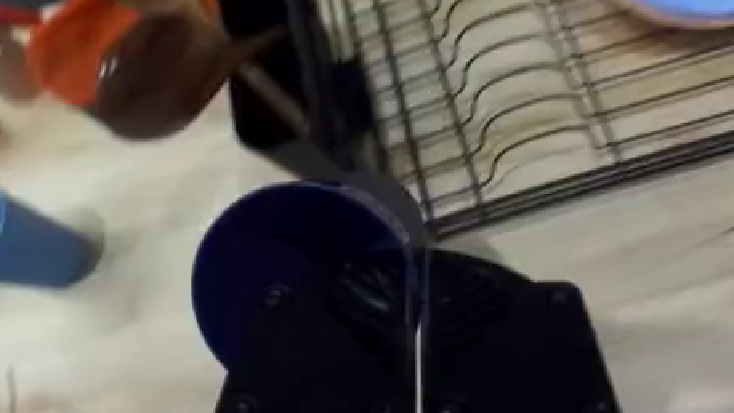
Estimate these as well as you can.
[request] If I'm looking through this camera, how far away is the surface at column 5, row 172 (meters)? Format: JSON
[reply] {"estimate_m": 0.594}
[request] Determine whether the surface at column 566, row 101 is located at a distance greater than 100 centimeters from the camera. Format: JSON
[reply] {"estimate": false}
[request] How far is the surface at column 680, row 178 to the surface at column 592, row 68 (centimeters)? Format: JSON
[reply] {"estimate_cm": 11.4}
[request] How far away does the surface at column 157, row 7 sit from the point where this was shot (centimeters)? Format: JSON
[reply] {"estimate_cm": 39.0}
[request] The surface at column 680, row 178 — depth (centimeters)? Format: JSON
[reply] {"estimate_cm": 43.1}
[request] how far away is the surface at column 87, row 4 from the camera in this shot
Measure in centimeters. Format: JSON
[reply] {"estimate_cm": 50.1}
